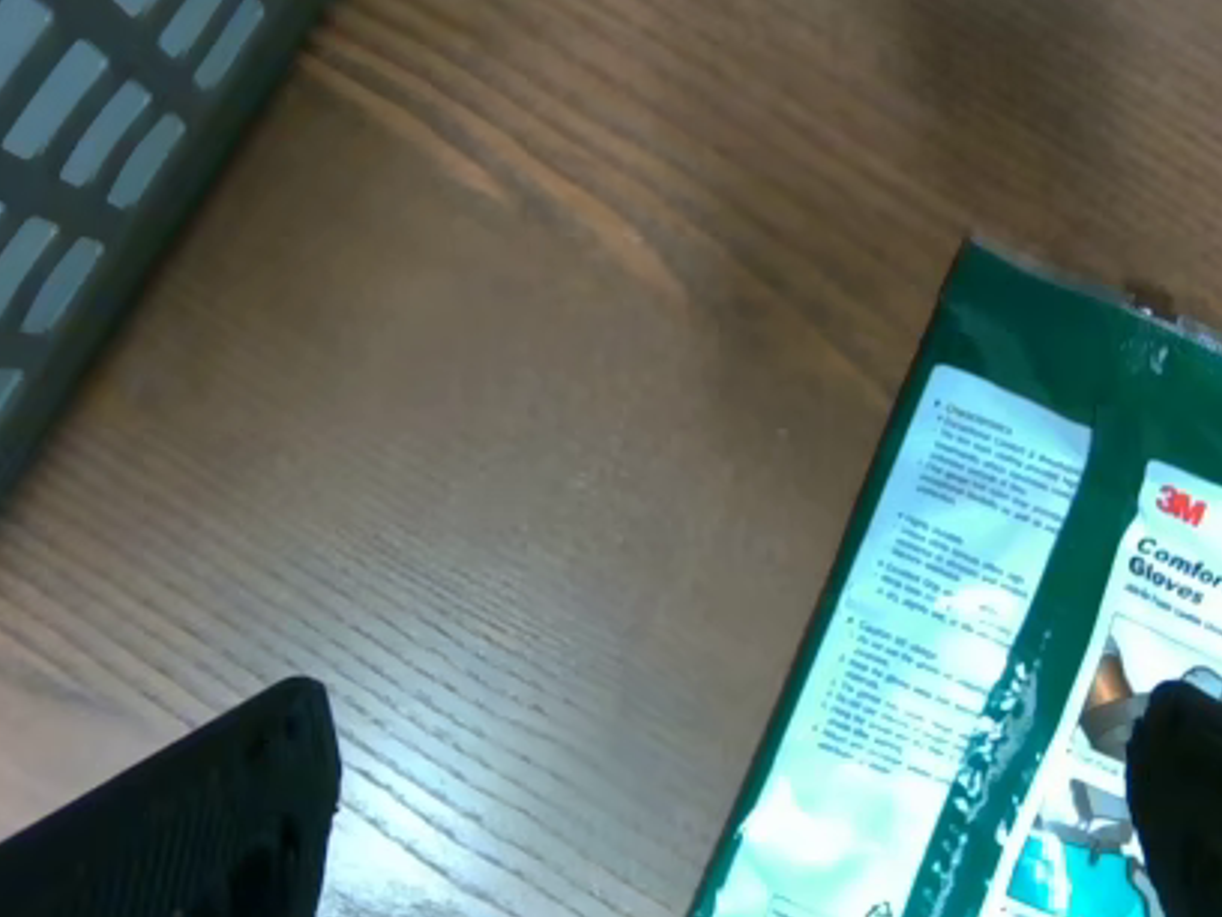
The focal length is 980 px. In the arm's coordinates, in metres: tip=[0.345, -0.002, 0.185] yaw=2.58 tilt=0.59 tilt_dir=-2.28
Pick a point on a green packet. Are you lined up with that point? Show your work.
Green packet: at (1100, 507)
Going straight down, the gripper lands at: (658, 590)
Error right in the picture ≈ 0.128 m
Error up in the picture ≈ 0.025 m
Picture right, in the arm's axes = (cos(yaw), sin(yaw)) = (cos(2.58), sin(2.58)) = (-0.846, 0.533)
Picture up, in the arm's axes = (-sin(yaw), cos(yaw)) = (-0.533, -0.846)
Move = error right × picture right + error up × picture up = 0.128 × (-0.846, 0.533) + 0.025 × (-0.533, -0.846) = (-0.122, 0.047) m
New position = tip + move = (0.345, -0.002) + (-0.122, 0.047) = (0.223, 0.045) m
Length of the move = √((-0.122)² + 0.047²) = 0.131 m
Lined up (within 0.02 m)? 0.131 ≥ 0.02, so no
